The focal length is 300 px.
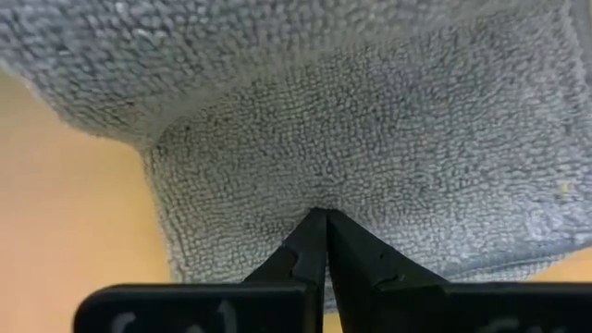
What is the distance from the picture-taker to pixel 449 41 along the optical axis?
9.5 cm

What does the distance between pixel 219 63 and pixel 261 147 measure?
0.034 metres

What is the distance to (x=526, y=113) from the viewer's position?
0.100m

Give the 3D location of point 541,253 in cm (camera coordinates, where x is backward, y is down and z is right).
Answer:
(-10.5, 3.0, 8.6)

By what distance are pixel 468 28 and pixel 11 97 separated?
0.545 ft

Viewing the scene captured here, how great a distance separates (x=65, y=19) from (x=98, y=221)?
0.084m

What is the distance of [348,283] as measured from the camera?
7.5cm

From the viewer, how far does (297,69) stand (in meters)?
0.096

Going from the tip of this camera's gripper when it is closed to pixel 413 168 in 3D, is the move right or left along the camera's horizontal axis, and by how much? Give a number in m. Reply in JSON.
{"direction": "right", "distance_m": 0.030}

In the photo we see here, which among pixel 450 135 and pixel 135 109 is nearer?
pixel 135 109

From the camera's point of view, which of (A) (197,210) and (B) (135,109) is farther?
(A) (197,210)

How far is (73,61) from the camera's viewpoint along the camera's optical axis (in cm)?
6.6

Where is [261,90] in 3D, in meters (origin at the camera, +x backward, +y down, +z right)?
(-0.097, -0.026, -0.012)

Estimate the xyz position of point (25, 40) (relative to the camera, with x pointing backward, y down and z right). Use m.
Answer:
(-0.062, -0.027, -0.057)

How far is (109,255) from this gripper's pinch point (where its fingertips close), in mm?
90

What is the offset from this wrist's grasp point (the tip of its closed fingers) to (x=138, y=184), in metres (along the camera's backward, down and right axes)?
(-0.008, -0.013, -0.073)

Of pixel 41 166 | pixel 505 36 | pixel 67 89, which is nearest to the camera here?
pixel 67 89

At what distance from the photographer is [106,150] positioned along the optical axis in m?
0.116

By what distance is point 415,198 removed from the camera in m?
0.105

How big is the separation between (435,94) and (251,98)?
0.201 ft

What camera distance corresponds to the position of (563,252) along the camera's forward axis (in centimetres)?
10.4

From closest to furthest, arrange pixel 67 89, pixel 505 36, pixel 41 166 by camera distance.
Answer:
pixel 67 89 → pixel 505 36 → pixel 41 166

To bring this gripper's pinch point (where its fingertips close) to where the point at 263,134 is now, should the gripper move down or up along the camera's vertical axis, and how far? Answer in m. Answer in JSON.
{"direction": "up", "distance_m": 0.031}

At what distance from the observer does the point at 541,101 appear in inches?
3.90

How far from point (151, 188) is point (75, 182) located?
38 millimetres

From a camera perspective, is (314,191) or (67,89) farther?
(314,191)

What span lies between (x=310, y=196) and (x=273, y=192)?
0.043 feet
